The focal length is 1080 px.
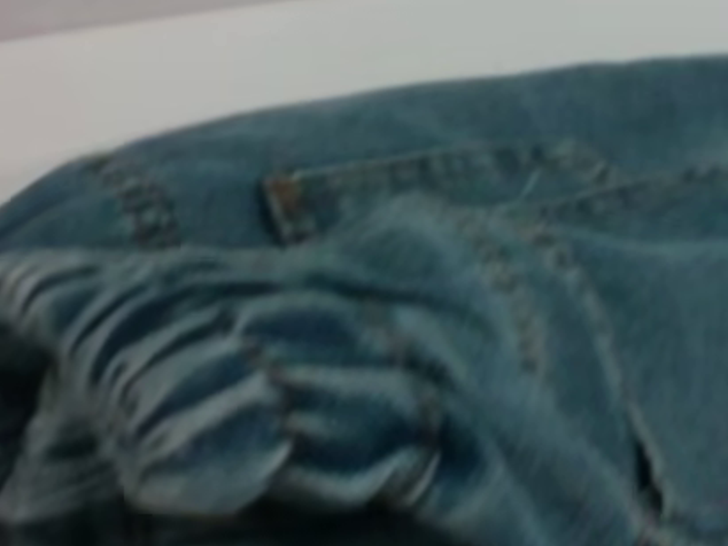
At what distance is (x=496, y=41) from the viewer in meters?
0.370

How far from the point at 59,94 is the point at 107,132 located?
0.065 ft

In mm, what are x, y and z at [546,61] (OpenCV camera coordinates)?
(62, -73, 370)

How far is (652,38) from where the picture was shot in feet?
1.287

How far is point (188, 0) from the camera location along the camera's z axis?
34.3 centimetres

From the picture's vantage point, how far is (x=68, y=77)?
12.37 inches

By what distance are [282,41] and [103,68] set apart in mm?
60

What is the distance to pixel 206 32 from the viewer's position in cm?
34.2

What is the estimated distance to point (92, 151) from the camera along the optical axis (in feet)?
0.972

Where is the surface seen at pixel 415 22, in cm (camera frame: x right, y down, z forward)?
(1.8, -8.6, 36.9)

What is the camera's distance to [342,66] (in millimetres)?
344

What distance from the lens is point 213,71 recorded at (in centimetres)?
33.0

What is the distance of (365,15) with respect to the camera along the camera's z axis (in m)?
0.365

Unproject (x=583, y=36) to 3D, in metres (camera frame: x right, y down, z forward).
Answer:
(0.078, -0.084, 0.384)
